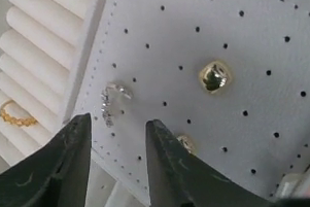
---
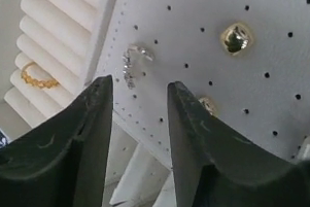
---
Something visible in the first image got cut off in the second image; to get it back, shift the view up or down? Up.
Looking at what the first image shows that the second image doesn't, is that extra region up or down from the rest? Up.
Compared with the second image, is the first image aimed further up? Yes.
